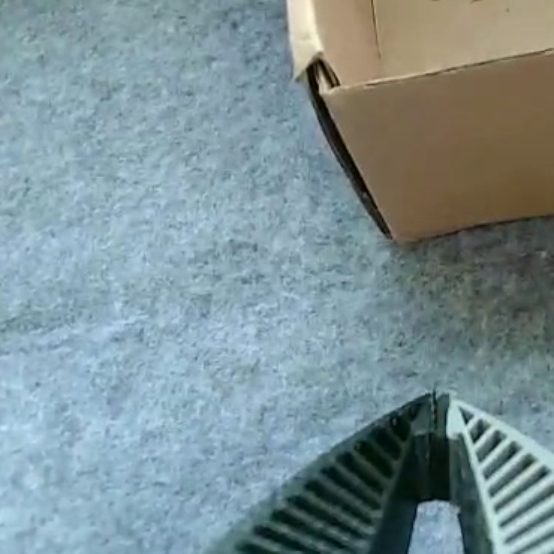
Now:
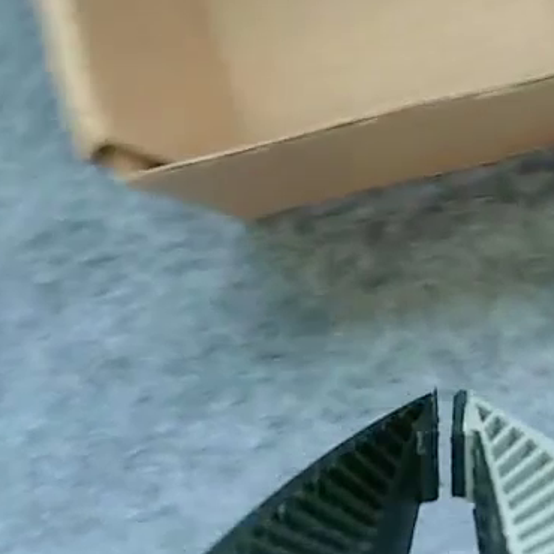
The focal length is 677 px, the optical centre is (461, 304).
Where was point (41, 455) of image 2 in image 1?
[146, 462]
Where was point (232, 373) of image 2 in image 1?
[361, 390]
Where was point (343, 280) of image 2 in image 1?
[487, 306]
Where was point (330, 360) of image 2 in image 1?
[464, 384]
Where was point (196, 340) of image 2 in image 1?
[332, 354]
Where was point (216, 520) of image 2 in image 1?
hidden
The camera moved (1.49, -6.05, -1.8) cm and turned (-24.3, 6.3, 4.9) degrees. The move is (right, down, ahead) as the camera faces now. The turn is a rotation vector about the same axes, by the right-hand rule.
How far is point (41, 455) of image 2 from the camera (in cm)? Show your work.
Match in image 1: (146, 462)
Lens distortion: small
With the camera's turn undone = (146, 462) rotated by (24.3, -6.3, -4.9) degrees = (59, 202)
Disparity in y = 202 - 455 = -253 px
Pixels from centre = 202 - 304 = -102 px
Depth = (focal length · move down - pixels from centre · move ahead) / disparity = (677 · (-6.05) - (-102) · (-1.8)) / (-253) = (-4095.85 - 183.6) / (-253) = -4279.45 / (-253) = 16.9 cm
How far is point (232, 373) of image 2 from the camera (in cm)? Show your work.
Match in image 1: (361, 390)
Lens distortion: small
With the camera's turn undone = (361, 390) rotated by (24.3, -6.3, -4.9) degrees = (273, 107)
Disparity in y = 107 - 373 = -266 px
Pixels from centre = 107 - 304 = -197 px
Depth = (focal length · move down - pixels from centre · move ahead) / disparity = (677 · (-6.05) - (-197) · (-1.8)) / (-266) = (-4095.85 - 354.6) / (-266) = -4450.45 / (-266) = 16.7 cm
